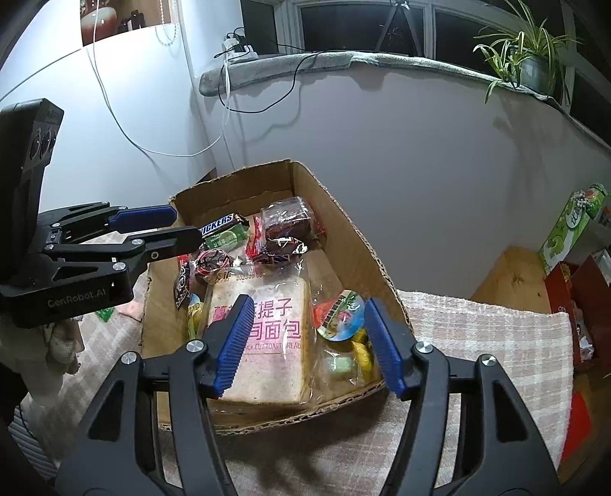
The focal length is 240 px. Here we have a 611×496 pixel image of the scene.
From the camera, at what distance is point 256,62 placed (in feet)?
1.443

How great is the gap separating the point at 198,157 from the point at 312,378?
2.320 feet

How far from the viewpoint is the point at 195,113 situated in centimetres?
57.2

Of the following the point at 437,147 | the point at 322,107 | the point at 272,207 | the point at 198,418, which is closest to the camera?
the point at 198,418

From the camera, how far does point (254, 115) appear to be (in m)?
0.552

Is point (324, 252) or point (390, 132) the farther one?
point (390, 132)

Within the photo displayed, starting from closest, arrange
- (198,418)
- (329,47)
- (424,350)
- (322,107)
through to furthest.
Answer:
(198,418)
(424,350)
(322,107)
(329,47)

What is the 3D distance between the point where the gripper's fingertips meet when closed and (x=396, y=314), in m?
0.056

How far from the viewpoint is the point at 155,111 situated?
44.2 cm

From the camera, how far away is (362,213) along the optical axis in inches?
25.65

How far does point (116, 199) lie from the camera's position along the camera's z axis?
0.412 m

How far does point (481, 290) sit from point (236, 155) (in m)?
0.932

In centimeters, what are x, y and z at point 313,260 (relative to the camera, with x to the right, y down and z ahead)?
(0.6, 2.0, 24.1)

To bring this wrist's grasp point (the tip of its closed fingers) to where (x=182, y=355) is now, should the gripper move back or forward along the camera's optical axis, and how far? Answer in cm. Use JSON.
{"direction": "back", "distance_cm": 6.2}

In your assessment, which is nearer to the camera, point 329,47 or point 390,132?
point 390,132

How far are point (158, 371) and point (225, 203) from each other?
9.86 inches

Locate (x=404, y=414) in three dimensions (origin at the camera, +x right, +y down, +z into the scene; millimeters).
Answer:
(73, 130, 129)

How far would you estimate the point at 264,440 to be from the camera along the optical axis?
125 millimetres

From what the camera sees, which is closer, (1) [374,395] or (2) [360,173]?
(1) [374,395]

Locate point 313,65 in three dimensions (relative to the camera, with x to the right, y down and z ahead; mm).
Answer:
(14, -382, 409)

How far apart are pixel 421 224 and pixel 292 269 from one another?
0.539 m

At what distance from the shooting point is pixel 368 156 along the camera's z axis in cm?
52.8

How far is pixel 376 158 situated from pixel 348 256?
1.348 feet

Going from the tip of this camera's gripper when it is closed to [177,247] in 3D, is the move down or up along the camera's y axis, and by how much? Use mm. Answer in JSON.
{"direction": "up", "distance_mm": 32}

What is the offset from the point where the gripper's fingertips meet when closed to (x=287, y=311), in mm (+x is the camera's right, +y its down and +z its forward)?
(-14, 10, 22)

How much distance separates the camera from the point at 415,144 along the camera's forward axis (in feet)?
1.515

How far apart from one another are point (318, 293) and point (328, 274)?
2.4 centimetres
